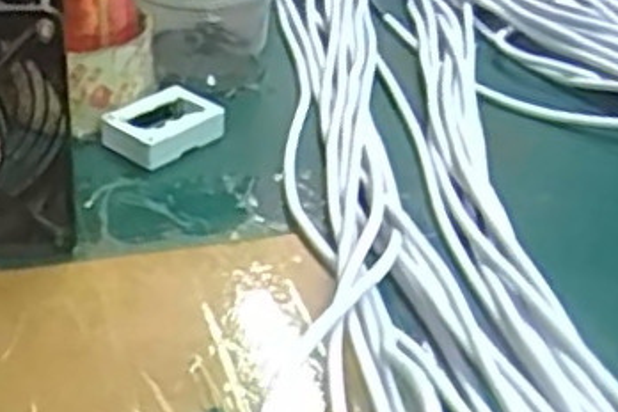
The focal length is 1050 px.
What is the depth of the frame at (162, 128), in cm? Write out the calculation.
Endpoints: (113, 152), (221, 106)
Physical span ≈ 6.4 cm
Span in pixels = √((221 − 113)² + (152 − 106)²) = 117 px
Distance = focal length × physical span ÷ span in pixels = 1050 × 6.4 ÷ 117 = 57.4 cm
